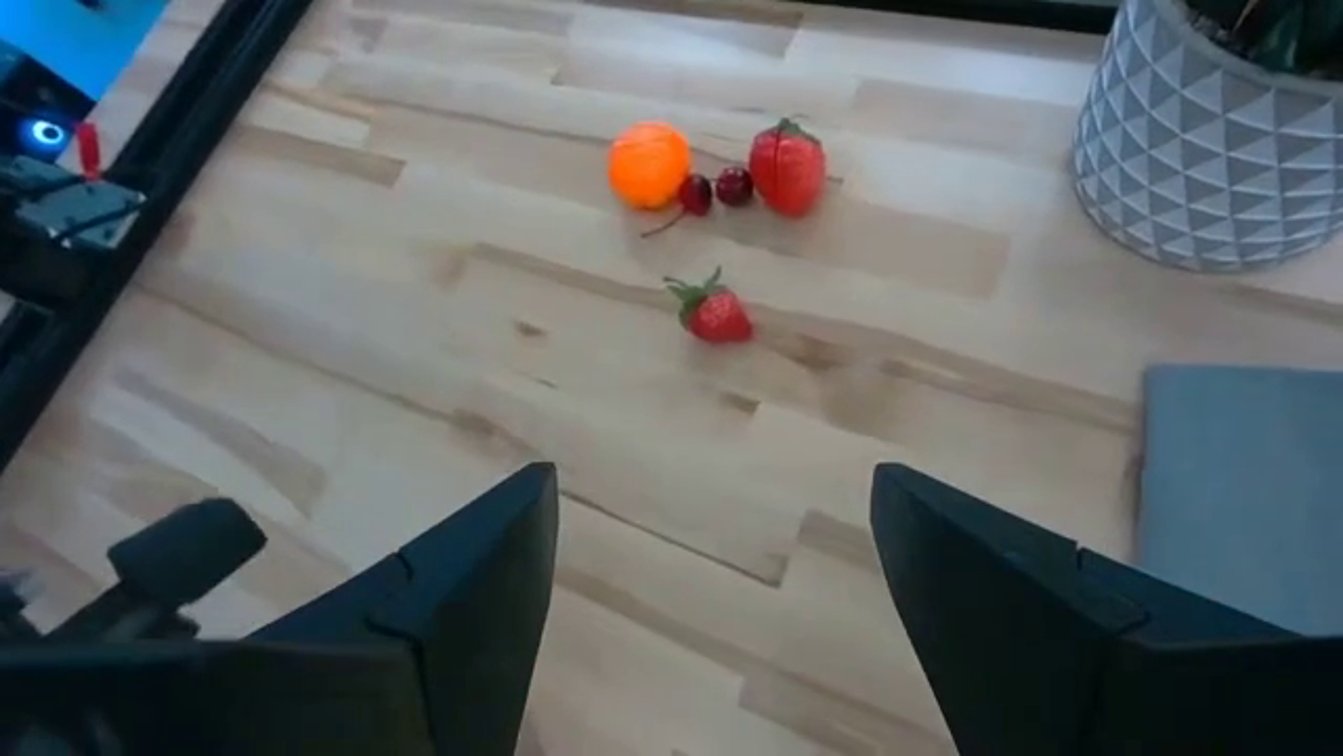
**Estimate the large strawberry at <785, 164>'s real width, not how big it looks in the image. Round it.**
0.05m

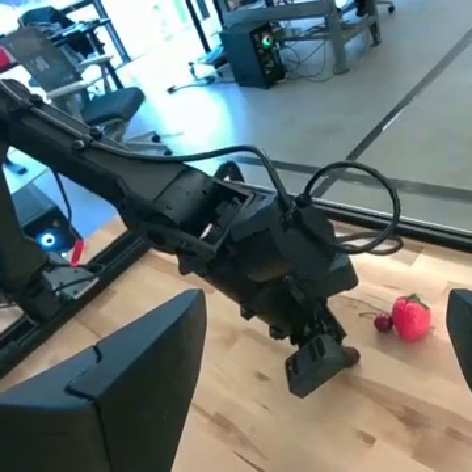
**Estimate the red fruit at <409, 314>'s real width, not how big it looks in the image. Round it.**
0.05m

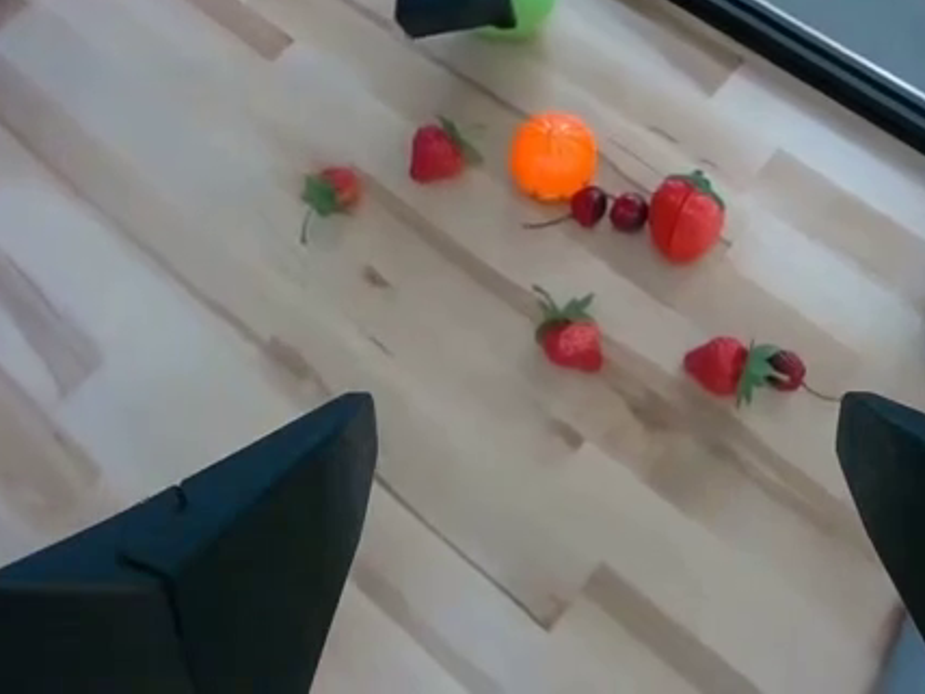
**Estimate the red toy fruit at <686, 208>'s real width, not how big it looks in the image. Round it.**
0.04m

